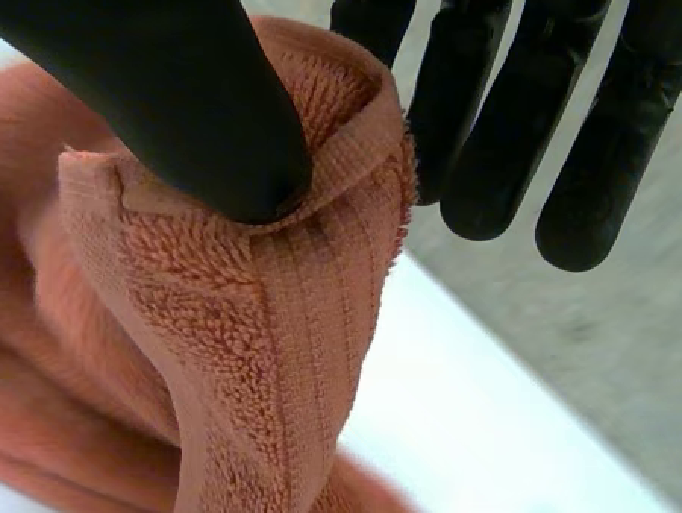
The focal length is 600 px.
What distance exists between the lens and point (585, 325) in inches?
24.18

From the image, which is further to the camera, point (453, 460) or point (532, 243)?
point (532, 243)

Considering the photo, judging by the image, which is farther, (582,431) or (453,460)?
(582,431)

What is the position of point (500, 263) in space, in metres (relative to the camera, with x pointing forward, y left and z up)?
(0.663, -0.181, -0.008)

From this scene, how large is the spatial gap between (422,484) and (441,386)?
0.128m

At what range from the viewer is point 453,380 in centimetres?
53.8

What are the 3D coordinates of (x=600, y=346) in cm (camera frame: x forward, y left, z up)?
(60.6, -27.3, -9.5)

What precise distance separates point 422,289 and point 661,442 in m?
0.292

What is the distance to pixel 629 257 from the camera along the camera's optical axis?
584mm

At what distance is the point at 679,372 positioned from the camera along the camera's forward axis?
22.22 inches

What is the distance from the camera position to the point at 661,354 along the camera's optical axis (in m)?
0.573

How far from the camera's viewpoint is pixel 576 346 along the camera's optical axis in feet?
2.037

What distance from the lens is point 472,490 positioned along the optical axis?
423mm

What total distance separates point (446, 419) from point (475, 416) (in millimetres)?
43

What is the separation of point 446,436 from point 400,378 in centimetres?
6.0

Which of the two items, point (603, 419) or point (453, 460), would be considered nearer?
point (453, 460)

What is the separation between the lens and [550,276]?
0.631 metres
